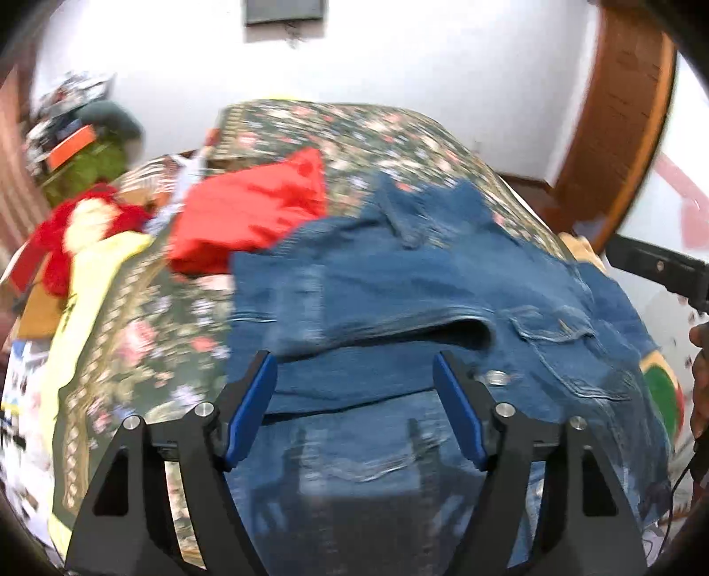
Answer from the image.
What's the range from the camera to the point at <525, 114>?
138.8 cm
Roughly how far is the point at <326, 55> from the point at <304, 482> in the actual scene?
160.1 cm
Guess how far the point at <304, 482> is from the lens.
13.8 cm
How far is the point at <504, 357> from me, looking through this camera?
20.4 cm
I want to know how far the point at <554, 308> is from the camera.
26.3 cm
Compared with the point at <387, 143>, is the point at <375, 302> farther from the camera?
no
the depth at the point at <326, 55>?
103.1 cm
